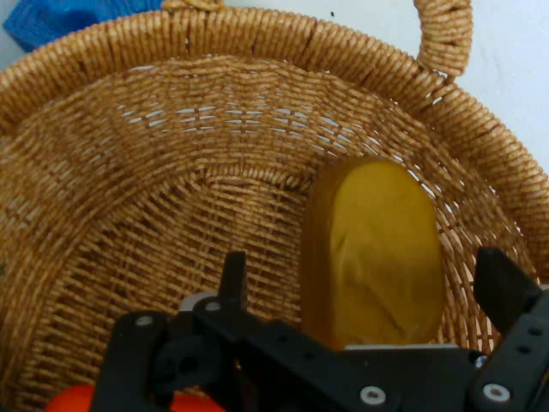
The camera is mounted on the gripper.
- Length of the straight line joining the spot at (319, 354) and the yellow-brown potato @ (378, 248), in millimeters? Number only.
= 91
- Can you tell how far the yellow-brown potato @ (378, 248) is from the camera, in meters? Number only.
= 0.192
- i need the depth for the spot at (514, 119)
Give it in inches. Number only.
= 11.3
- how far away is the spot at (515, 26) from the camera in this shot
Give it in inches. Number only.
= 11.7
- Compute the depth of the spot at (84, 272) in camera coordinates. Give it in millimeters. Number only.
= 238
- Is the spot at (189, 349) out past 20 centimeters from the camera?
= No.
